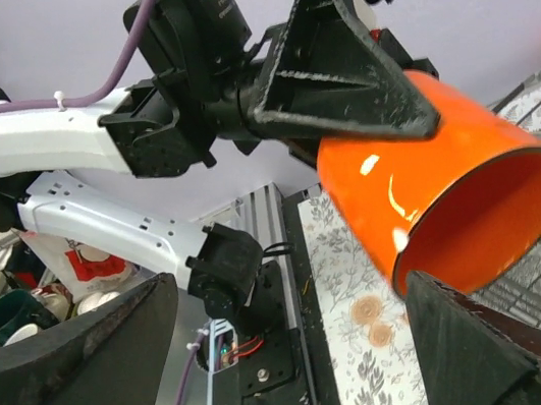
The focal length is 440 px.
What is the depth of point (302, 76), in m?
0.204
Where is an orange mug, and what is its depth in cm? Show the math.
Position in the image: (413, 214)
Opposite edges: (363, 247), (512, 125)
Apparent size = √((512 − 363)² + (247 − 125)²) = 193 px
Actual size ≈ 7.5 cm
Depth = focal length × actual size / apparent size = 440 × 7.5 / 193 = 17.1 cm
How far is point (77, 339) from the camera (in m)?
0.087
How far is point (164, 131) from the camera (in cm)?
32.2
